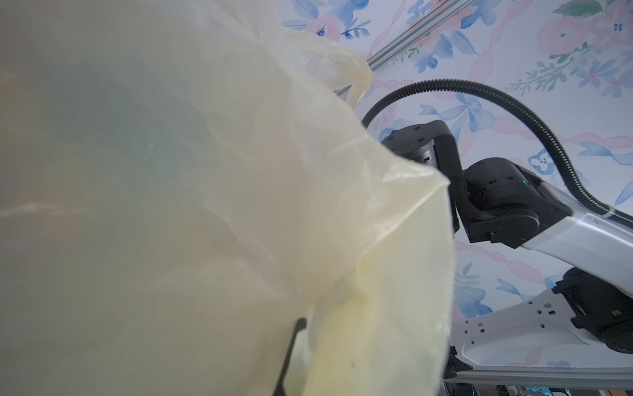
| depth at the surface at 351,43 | 693 mm |
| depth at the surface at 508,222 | 214 mm |
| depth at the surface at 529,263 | 624 mm |
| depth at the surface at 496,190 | 220 mm |
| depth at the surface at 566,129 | 573 mm |
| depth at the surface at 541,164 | 600 mm |
